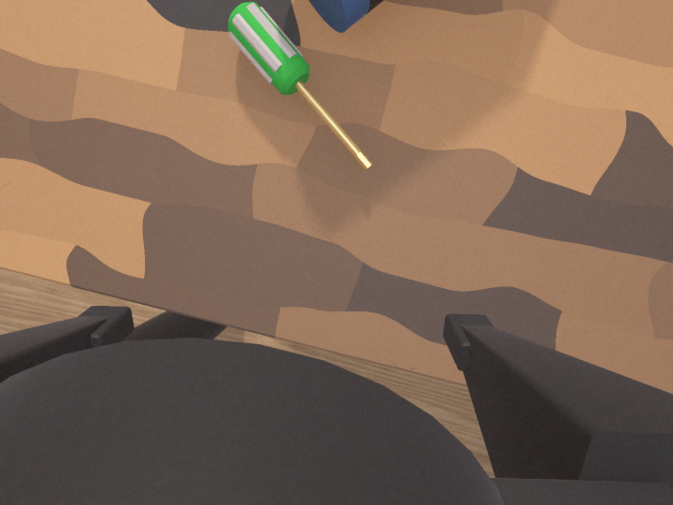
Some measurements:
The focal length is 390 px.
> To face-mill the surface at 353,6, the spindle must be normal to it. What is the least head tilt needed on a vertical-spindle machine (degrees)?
75 degrees
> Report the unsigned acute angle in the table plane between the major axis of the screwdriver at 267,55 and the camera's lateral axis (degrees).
49 degrees
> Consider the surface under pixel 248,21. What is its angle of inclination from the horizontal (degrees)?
8 degrees
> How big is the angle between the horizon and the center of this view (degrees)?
85 degrees
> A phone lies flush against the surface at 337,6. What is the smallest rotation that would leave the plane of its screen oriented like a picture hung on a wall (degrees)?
1 degree
